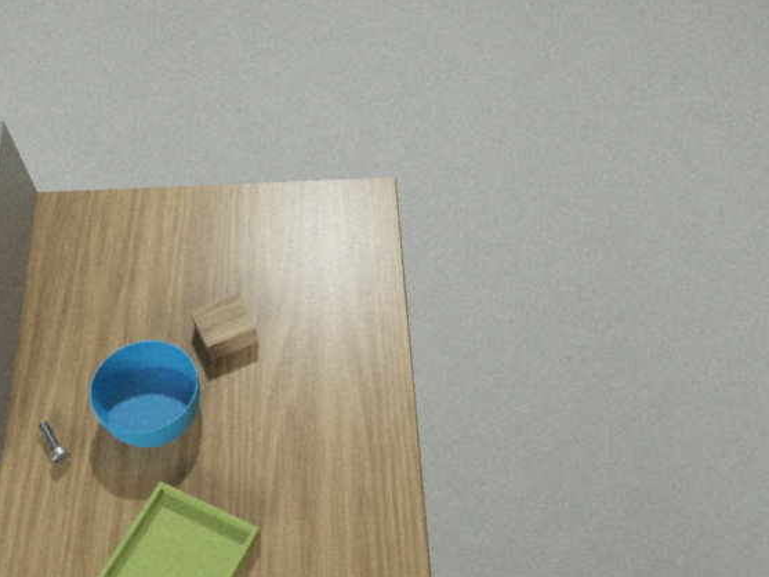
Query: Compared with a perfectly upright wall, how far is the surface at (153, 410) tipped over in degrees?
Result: 90
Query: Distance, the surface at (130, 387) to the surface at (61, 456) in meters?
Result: 0.081
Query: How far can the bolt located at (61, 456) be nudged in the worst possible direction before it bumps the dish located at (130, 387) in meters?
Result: 0.035
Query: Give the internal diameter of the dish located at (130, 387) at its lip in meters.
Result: 0.085
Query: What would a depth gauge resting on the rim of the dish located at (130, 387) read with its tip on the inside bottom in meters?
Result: 0.034
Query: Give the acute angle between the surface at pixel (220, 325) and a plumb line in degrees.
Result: 90
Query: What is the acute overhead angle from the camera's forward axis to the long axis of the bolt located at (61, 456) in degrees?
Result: 35
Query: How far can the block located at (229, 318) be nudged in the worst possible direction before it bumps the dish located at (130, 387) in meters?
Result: 0.021
